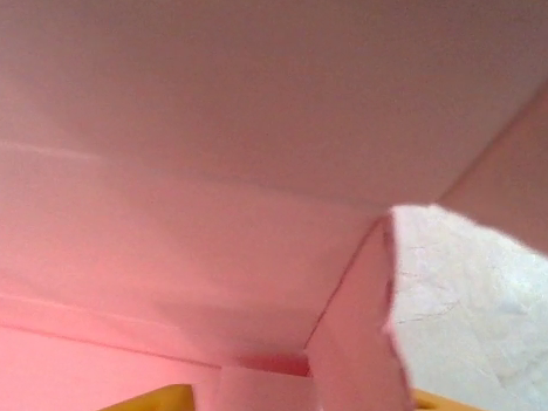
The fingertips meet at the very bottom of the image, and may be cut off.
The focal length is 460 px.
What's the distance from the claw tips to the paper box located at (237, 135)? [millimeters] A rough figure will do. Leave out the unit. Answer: 59
